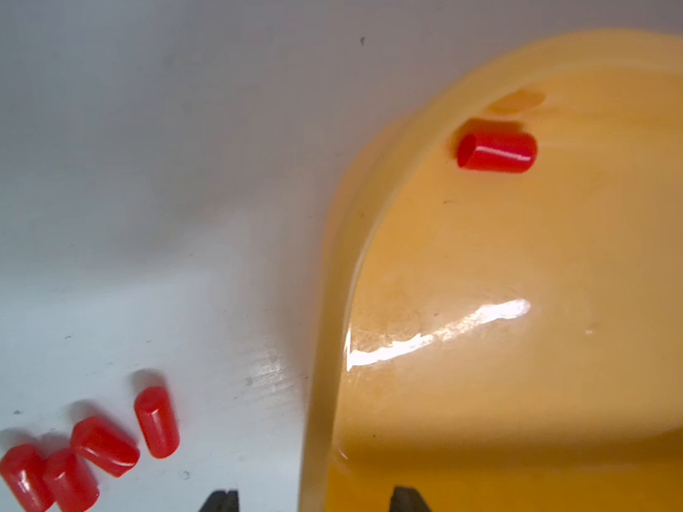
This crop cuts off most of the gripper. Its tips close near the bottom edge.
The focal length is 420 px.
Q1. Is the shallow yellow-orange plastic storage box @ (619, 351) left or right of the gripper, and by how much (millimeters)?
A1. right: 123 mm

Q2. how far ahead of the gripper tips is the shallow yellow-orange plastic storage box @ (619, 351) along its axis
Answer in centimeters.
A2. 7.5 cm

